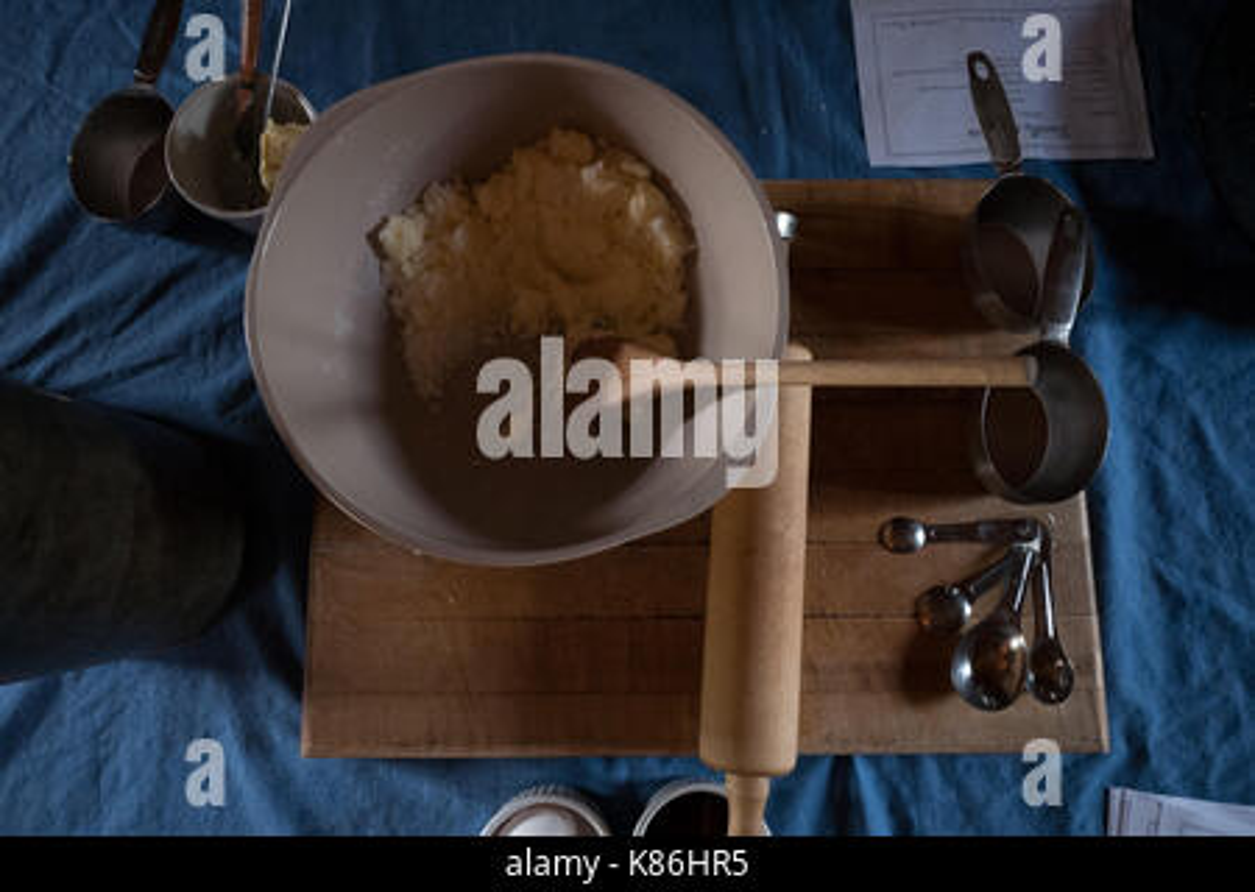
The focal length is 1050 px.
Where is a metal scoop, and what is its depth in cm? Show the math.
Position in the image: (1010, 216)
Opposite edges: (983, 54), (1022, 330)
Apparent size = √((1022 − 983)² + (330 − 54)²) = 279 px
Physical size ≈ 18.1 cm
Depth = focal length × physical size / apparent size = 1050 × 18.1 / 279 = 68.1 cm
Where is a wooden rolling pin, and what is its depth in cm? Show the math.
Position in the image: (757, 625)
Opposite edges: (734, 832), (790, 347)
Apparent size = √((790 − 734)² + (832 − 347)²) = 488 px
Physical size ≈ 27.9 cm
Depth = focal length × physical size / apparent size = 1050 × 27.9 / 488 = 60.0 cm
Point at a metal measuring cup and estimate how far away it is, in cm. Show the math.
Position in the image: (1055, 402)
Opposite edges: (1030, 503), (1077, 210)
Apparent size = √((1077 − 1030)² + (503 − 210)²) = 297 px
Physical size ≈ 18.1 cm
Depth = focal length × physical size / apparent size = 1050 × 18.1 / 297 = 64.0 cm
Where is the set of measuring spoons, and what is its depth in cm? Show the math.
Position in the image: (999, 631)
Opposite edges: (949, 525), (1047, 703)
Apparent size = √((1047 − 949)² + (703 − 525)²) = 203 px
Physical size ≈ 12.4 cm
Depth = focal length × physical size / apparent size = 1050 × 12.4 / 203 = 64.1 cm
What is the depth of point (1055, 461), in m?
0.637
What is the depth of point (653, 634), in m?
0.655
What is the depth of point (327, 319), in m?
0.546
